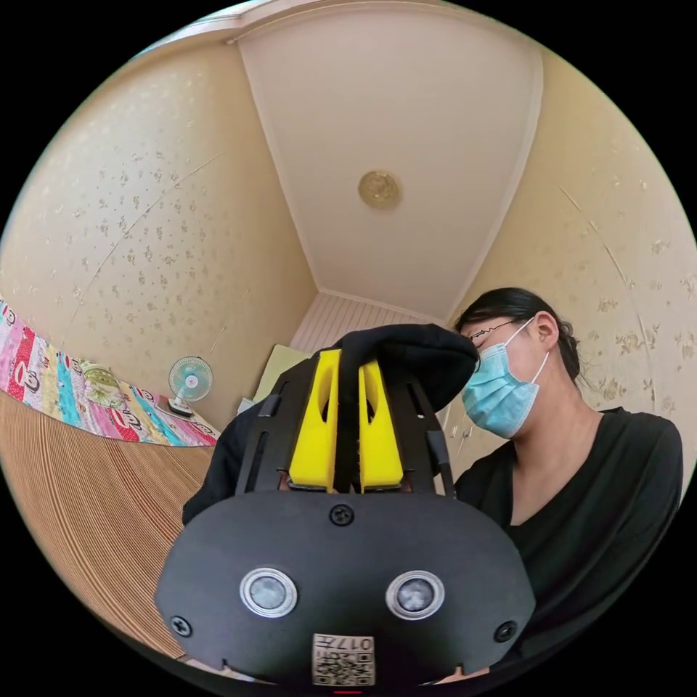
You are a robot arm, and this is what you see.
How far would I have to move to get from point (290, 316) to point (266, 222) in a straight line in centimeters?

157cm.

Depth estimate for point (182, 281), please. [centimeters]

147cm.

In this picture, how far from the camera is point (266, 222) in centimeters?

220cm.

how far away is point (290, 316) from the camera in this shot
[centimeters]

336cm.

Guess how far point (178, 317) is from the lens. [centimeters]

154cm.

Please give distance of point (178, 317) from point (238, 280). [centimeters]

87cm.

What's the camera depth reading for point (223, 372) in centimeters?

229cm.

